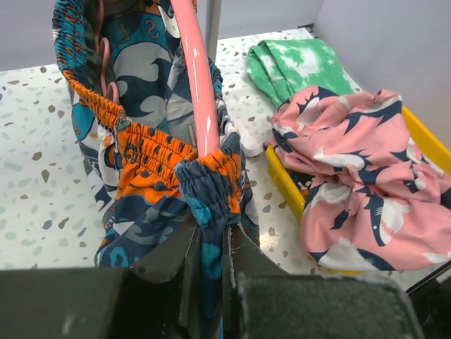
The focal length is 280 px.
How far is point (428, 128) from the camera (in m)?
0.66
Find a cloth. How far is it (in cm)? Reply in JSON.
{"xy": [378, 213], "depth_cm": 36.3}
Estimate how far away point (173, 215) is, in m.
0.15
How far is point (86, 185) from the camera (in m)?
0.46
